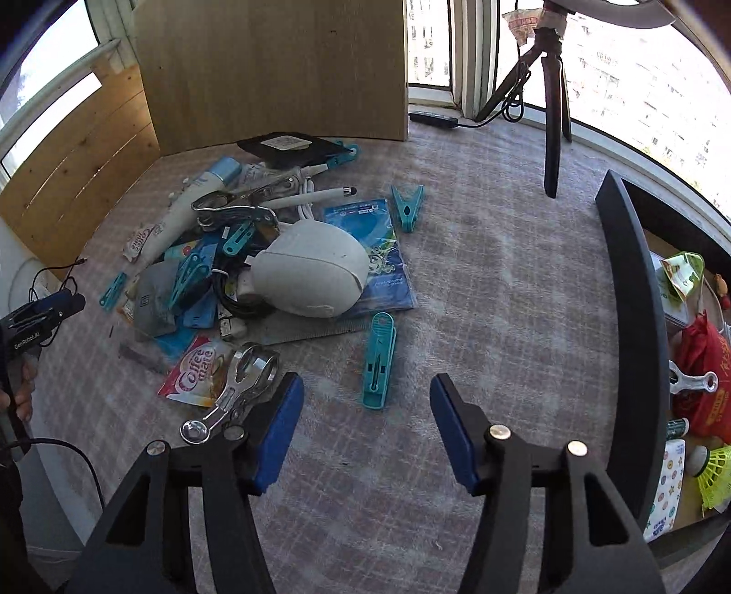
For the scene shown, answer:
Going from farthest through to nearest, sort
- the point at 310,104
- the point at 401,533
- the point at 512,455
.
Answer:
the point at 310,104 → the point at 401,533 → the point at 512,455

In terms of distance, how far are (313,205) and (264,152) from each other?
10.0cm

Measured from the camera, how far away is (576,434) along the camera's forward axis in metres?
0.127

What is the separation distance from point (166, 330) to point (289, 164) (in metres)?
0.190

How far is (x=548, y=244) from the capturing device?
0.669 ft

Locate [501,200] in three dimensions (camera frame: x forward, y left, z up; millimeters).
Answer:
(236, -130, 92)

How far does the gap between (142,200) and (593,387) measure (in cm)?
64.4

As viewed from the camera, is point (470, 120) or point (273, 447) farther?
point (470, 120)

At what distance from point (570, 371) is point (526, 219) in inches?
5.58

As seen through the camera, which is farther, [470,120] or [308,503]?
[470,120]

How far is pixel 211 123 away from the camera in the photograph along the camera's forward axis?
36.6cm

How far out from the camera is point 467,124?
323 millimetres

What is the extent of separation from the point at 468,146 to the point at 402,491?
0.350 meters

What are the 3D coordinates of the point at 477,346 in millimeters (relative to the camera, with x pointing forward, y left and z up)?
(170, -72, -32)

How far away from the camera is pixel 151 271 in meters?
0.214

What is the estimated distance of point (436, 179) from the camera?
25.9 centimetres

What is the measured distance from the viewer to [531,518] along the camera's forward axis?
0.349ft

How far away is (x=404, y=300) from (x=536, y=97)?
1.359 ft

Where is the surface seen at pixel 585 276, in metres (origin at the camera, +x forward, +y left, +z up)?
(0.184, -0.185, 0.019)

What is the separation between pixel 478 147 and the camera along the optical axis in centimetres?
28.8

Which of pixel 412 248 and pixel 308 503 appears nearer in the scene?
pixel 308 503

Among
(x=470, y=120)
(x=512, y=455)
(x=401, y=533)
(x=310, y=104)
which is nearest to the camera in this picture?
(x=512, y=455)

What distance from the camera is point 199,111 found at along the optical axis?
0.350 metres
